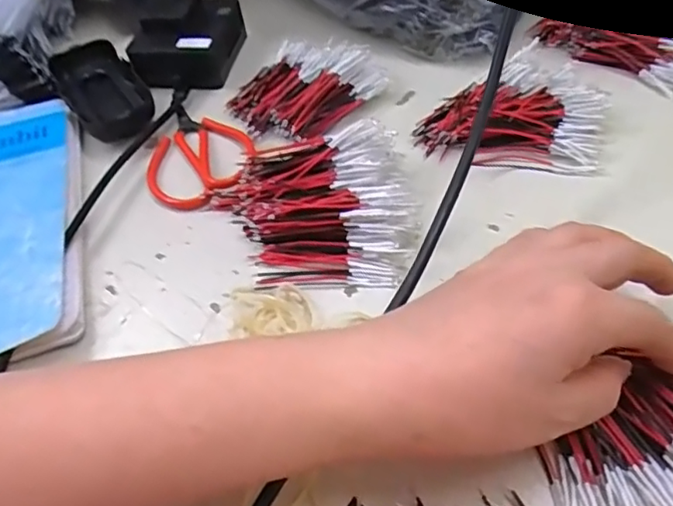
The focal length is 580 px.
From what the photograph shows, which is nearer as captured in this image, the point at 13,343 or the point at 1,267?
the point at 13,343

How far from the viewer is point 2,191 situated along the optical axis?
37.8cm

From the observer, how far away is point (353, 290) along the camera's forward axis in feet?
1.056

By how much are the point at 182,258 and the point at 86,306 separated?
5.9cm

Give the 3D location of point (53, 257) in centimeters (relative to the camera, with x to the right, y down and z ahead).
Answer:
(-16.5, 0.2, 33.6)

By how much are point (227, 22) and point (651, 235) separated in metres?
0.341

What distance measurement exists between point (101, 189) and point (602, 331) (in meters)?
0.303

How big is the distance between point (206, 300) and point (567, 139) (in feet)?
0.797

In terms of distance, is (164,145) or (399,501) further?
(164,145)

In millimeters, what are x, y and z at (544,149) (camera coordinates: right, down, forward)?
(132, -66, 365)

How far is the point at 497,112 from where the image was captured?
36.6cm

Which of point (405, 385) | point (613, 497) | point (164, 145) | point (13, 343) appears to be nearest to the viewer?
point (405, 385)

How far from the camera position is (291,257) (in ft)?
1.101

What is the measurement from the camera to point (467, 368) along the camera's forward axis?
201 millimetres

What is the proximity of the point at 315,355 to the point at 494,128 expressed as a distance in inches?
8.87

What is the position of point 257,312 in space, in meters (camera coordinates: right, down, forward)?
(-0.043, 0.032, 0.311)

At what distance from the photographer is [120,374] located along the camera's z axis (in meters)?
0.200

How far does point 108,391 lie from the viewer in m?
0.194

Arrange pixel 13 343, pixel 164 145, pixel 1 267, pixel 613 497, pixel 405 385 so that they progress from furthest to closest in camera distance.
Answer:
pixel 164 145
pixel 1 267
pixel 13 343
pixel 613 497
pixel 405 385

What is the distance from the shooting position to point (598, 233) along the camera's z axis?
253 millimetres

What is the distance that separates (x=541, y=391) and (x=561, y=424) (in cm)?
1.9

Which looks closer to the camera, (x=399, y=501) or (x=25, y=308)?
(x=399, y=501)

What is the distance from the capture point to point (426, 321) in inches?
8.55
